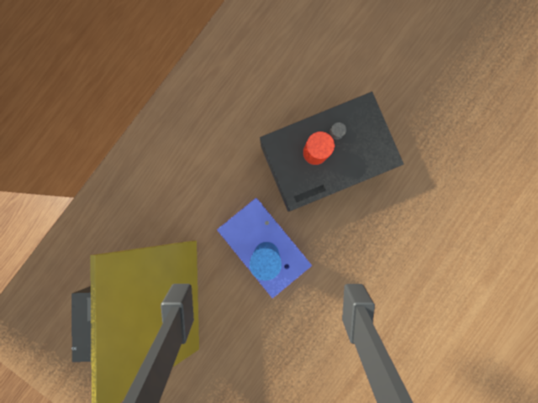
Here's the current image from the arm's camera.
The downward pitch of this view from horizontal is 87°.
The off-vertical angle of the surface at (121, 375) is 23°.
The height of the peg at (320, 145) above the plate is 1.2 inches.
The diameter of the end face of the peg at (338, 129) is 0.5 inches.
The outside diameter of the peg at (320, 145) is 0.9 inches.
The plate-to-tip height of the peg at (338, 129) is 0.4 inches.
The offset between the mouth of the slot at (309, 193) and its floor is 0.2 inches.
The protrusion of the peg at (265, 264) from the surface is 2.6 inches.
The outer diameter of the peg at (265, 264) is 1.0 inches.
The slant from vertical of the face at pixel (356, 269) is 90°.
